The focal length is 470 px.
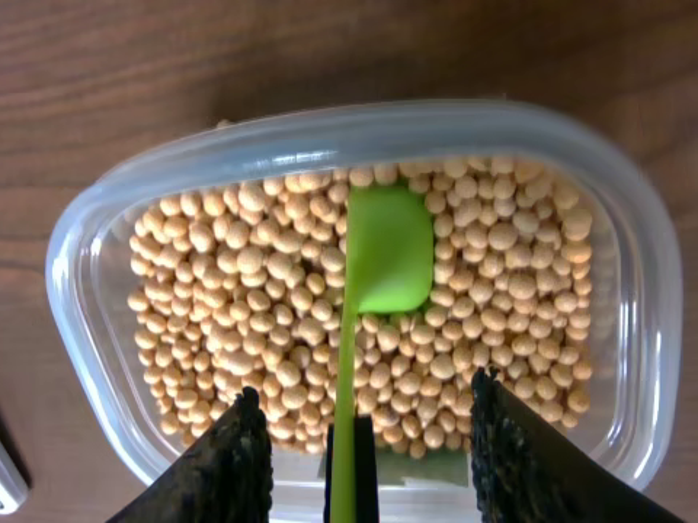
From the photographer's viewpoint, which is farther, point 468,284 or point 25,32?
point 25,32

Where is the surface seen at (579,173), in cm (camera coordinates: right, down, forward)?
(4.6, -1.8, 9.4)

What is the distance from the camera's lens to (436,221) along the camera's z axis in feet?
0.436

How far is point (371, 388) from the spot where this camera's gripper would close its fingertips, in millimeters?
52

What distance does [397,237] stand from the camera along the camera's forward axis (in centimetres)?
12.9

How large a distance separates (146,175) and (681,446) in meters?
0.223

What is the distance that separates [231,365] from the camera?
14.7 cm

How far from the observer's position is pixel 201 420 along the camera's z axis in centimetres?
15.7

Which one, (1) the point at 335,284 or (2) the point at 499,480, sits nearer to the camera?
(2) the point at 499,480

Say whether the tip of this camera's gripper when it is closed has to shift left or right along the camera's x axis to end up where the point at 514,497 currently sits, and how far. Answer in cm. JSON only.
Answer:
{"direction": "right", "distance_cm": 2.0}

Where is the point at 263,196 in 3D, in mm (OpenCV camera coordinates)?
(-24, -18, 132)

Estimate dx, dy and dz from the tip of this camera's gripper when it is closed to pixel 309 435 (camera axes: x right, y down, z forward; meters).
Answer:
(-0.014, 0.023, 0.062)

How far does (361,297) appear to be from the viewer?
131 mm

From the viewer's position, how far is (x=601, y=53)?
146 millimetres

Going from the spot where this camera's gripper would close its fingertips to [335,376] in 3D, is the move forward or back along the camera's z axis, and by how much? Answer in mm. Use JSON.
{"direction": "forward", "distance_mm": 51}

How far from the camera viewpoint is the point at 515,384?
13.8 centimetres

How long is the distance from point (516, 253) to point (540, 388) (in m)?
0.042

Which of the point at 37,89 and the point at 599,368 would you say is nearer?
the point at 599,368

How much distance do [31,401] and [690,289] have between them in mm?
322

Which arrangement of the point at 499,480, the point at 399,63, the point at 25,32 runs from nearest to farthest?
the point at 499,480 < the point at 399,63 < the point at 25,32

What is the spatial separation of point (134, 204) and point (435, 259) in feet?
0.272

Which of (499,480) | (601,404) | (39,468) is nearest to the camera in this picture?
(499,480)

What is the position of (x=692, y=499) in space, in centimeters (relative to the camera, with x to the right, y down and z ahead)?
(14.6, 10.1, 19.8)

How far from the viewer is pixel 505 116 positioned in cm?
9.4

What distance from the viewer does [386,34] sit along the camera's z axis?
0.158 meters

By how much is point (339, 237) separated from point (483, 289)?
0.145 feet

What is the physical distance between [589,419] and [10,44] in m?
0.248
